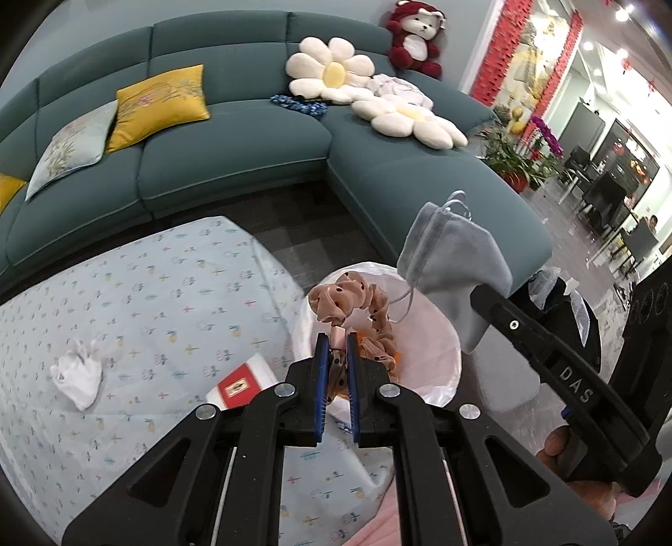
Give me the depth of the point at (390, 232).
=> Approximately 69.5 centimeters.
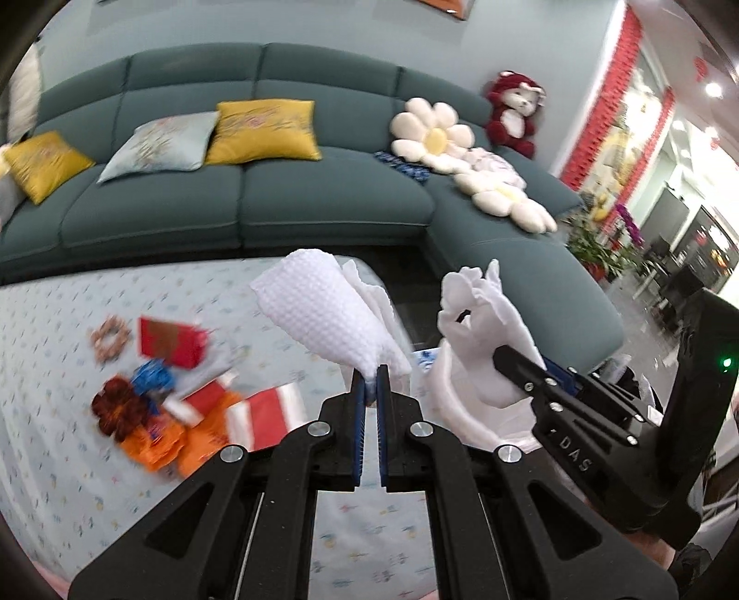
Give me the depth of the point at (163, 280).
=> Approximately 41.0 centimeters.
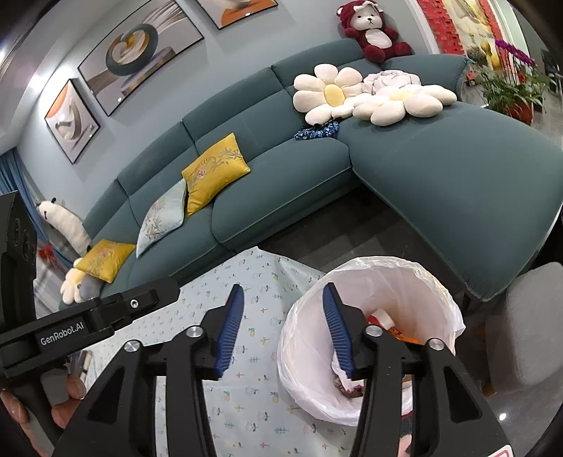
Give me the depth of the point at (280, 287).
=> Approximately 44.4 centimeters.
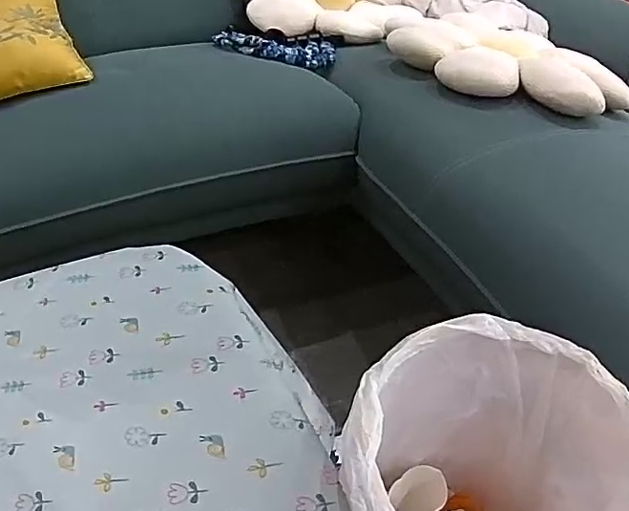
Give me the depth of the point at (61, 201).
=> Approximately 83.3 centimeters.
